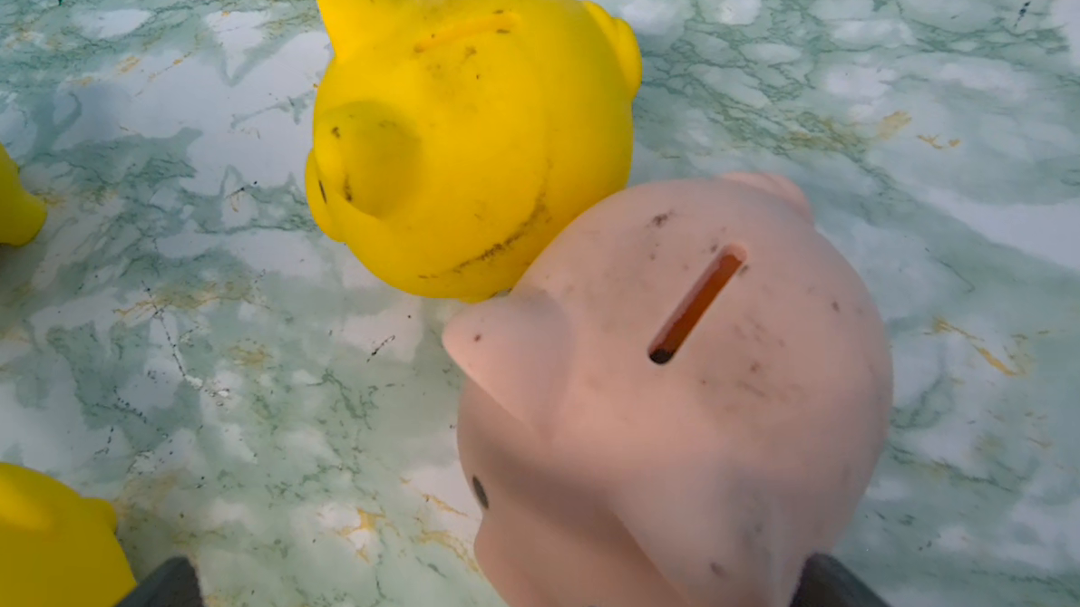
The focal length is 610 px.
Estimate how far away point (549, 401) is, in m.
0.12
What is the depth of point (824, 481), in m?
0.12
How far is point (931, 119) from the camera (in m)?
0.24
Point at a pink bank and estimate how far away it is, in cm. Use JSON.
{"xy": [671, 409], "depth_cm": 12.1}
